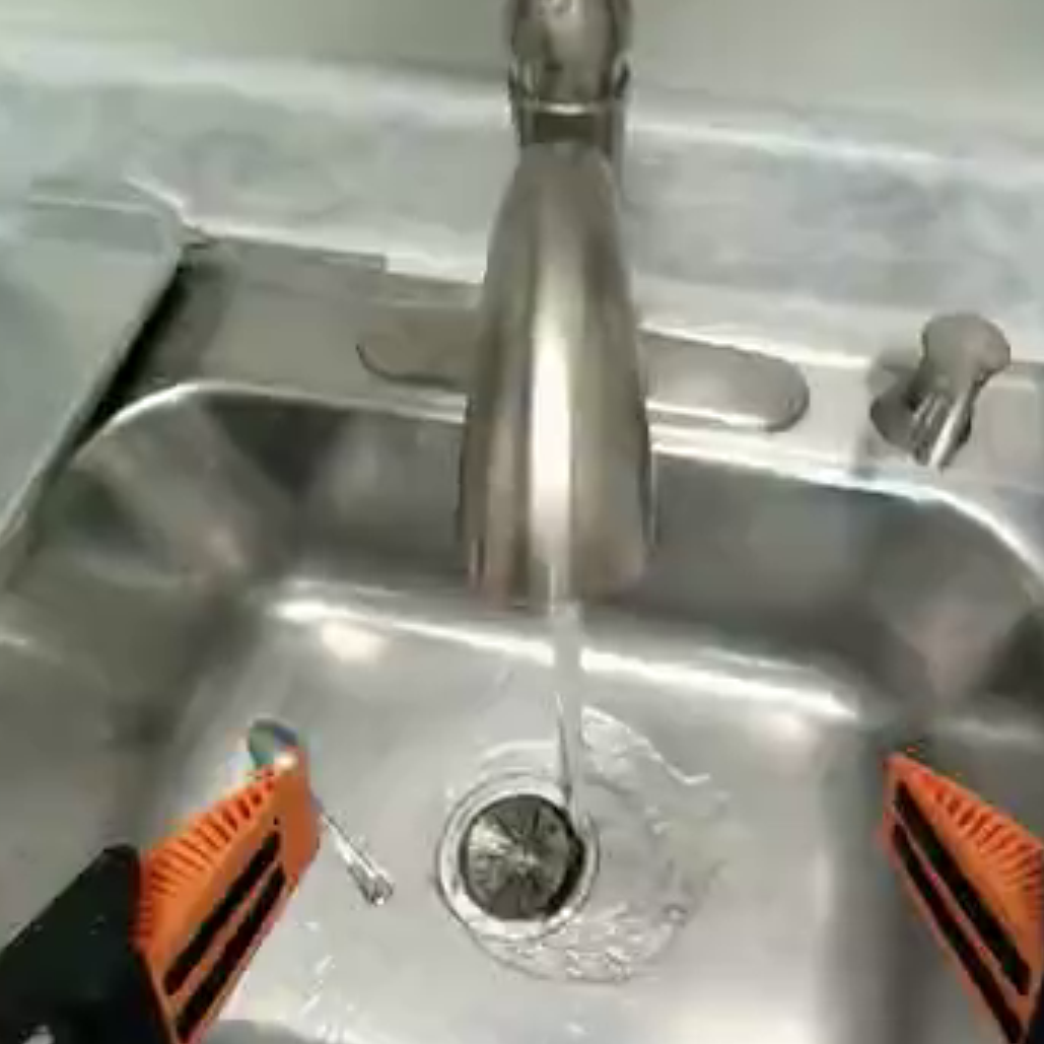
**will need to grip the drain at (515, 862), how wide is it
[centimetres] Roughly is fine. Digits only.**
10

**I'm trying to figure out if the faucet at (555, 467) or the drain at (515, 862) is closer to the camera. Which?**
faucet

